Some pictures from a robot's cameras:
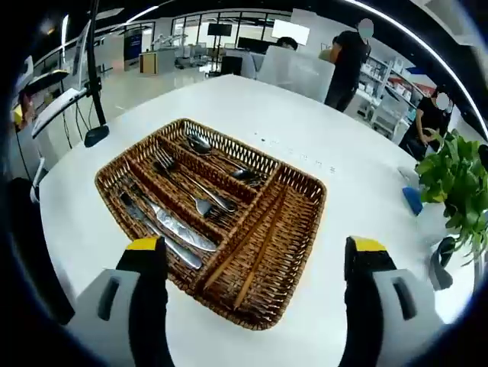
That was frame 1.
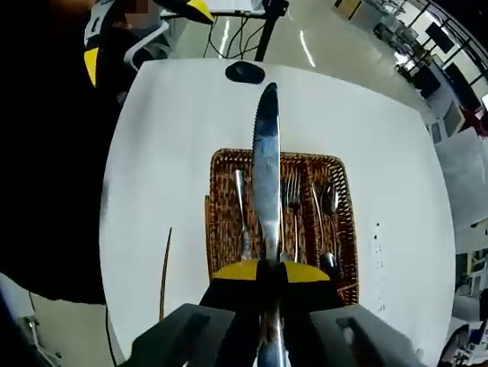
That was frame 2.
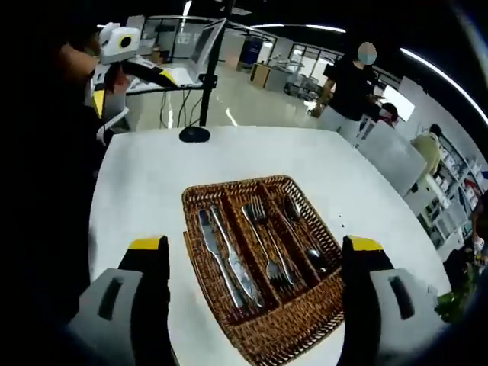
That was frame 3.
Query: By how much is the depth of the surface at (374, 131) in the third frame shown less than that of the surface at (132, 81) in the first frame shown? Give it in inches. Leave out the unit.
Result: 96
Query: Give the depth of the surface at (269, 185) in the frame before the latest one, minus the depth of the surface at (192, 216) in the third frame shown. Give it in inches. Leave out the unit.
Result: -7
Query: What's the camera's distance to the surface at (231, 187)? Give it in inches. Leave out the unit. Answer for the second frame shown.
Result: 13
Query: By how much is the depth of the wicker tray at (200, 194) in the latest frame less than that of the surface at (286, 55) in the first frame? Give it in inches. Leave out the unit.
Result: 19
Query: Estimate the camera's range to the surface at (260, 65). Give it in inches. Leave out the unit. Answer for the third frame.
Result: 175
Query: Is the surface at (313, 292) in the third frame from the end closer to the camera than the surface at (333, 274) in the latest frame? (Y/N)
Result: Y
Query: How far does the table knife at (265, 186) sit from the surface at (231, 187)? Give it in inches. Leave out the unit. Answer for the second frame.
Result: 9
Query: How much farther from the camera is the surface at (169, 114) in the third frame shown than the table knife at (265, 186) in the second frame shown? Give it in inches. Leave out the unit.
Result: 83
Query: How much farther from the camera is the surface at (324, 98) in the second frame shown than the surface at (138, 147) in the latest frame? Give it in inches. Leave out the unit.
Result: 3
